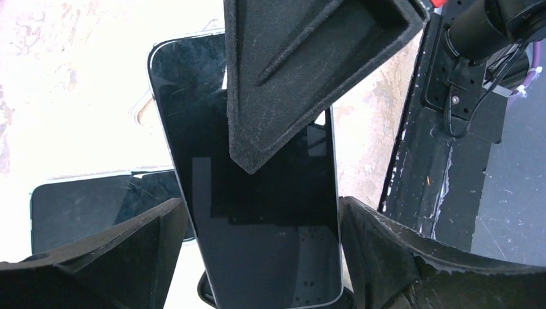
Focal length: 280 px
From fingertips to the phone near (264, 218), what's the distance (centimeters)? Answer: 2.0
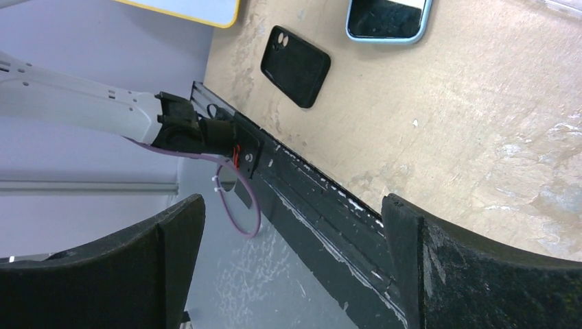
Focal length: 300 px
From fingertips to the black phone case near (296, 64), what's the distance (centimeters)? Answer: 31.3
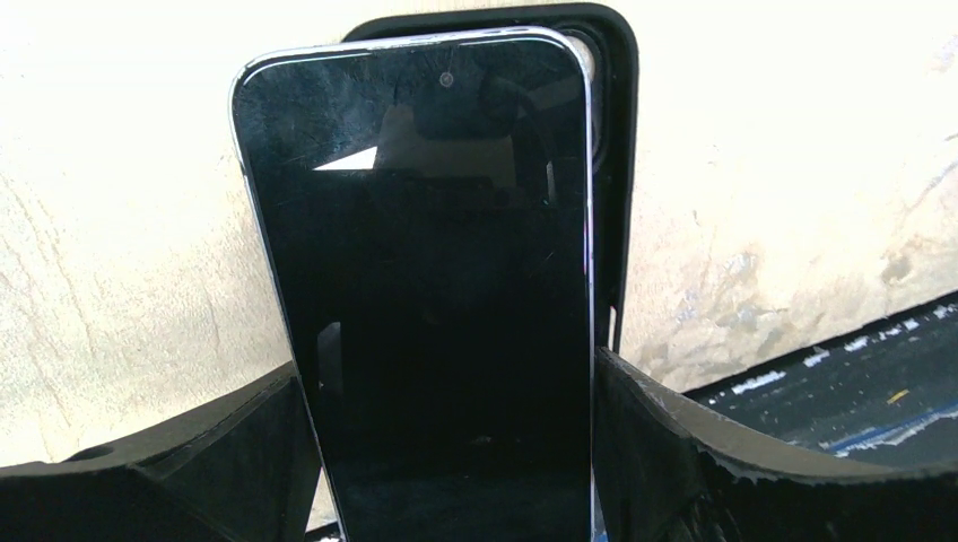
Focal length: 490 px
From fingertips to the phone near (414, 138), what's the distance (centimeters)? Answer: 7.4
